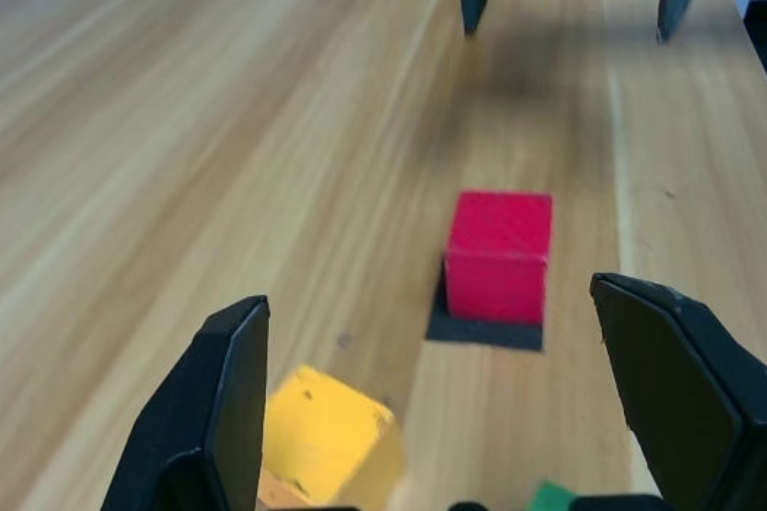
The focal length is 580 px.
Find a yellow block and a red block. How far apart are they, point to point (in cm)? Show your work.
Yellow block: at (333, 443), depth ≈ 17.7 cm
Red block: at (498, 241), depth ≈ 23.0 cm
Offset across the image ≈ 9.1 cm
Depth offset = 23.0 − 17.7 = 5.3 cm
Distance = √(offset across the image² + depth offset²) = √(9.1² + 5.3²) = 10.5 cm
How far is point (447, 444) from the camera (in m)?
0.21
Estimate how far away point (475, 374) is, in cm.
23.4
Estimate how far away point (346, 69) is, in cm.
44.3
